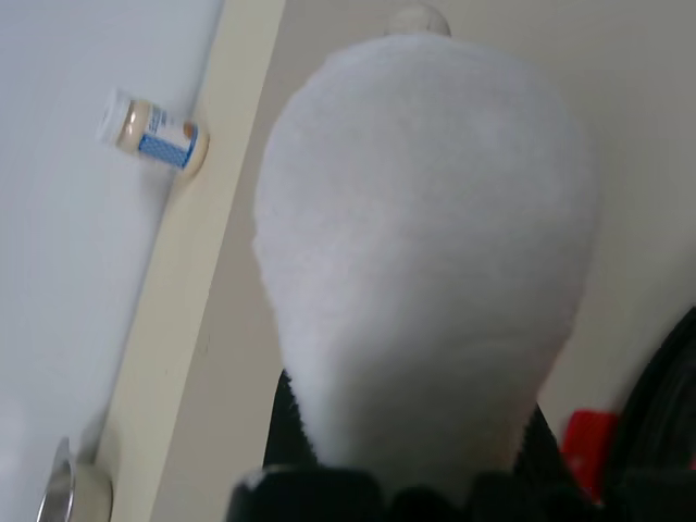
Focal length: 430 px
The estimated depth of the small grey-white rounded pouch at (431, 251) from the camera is 6.6 centimeters.
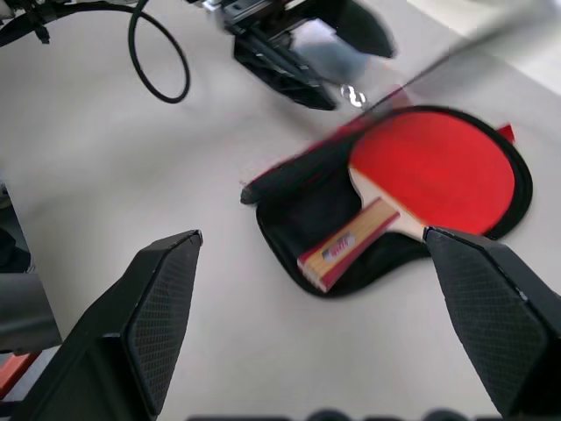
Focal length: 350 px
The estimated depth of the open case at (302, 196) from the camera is 30.6 centimeters.
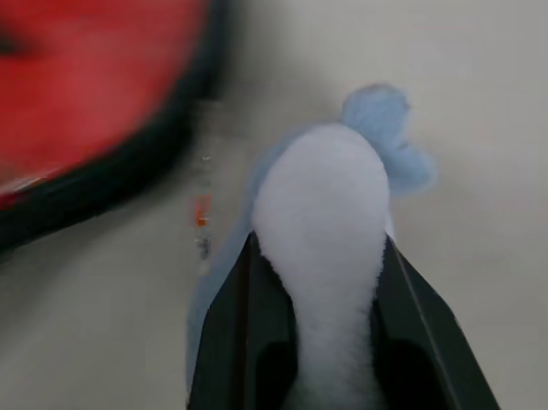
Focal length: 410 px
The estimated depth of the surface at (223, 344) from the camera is 5.9 centimeters.
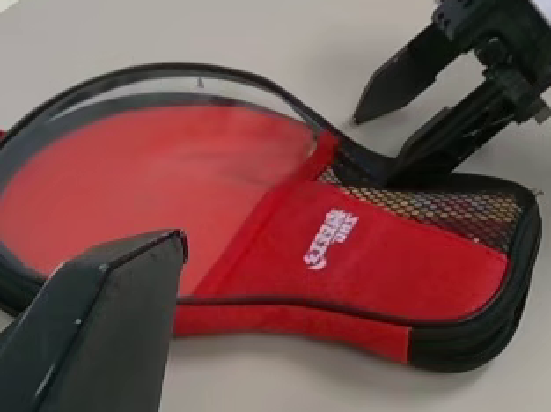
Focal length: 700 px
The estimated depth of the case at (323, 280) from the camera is 29.0 centimeters.
